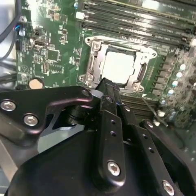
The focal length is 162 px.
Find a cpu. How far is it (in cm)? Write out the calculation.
Pixel: (119, 64)
Edges: (104, 64), (133, 71)
Size in the image = √((133 − 104)² + (71 − 64)²) = 30 px
Actual size ≈ 4.3 cm
Depth = focal length × actual size / size in the image = 162 × 4.3 / 30 = 23.2 cm
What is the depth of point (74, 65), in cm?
23.8
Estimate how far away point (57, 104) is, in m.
0.092
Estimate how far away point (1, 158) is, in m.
0.068
